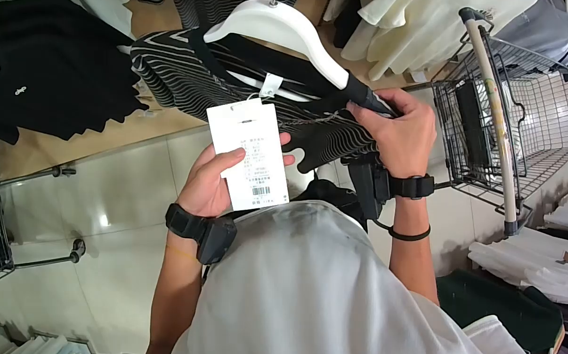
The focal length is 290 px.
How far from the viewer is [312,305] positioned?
255 mm

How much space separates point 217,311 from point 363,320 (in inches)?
5.72

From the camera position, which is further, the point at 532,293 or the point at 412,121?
the point at 532,293

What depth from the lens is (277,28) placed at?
0.820 ft

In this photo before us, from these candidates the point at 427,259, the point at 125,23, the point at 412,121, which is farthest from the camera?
the point at 125,23

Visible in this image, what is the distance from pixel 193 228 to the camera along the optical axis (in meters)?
0.356

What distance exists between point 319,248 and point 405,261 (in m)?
0.112

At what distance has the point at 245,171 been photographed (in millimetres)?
364

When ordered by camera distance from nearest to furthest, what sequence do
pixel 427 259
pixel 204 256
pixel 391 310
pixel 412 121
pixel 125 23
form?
pixel 391 310, pixel 412 121, pixel 427 259, pixel 204 256, pixel 125 23

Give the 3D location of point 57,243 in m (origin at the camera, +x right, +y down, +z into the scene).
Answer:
(-1.229, 0.395, 1.196)

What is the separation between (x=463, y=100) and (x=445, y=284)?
2.382 ft

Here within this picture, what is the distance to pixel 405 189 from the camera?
298 millimetres

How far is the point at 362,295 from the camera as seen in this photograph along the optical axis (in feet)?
0.896

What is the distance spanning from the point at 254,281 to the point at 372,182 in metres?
0.169

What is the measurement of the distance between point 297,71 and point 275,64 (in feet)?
0.091

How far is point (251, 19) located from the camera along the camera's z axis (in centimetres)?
25.0

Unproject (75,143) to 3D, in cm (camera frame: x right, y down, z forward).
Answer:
(-103.5, -14.3, 115.7)

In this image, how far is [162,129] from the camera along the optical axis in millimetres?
1221

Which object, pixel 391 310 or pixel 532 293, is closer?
pixel 391 310

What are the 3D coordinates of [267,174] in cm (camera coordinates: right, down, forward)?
(-2.1, -0.3, 36.6)

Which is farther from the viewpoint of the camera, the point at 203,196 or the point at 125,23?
the point at 125,23

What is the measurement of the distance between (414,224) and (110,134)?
1301 mm

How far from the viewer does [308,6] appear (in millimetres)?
1075
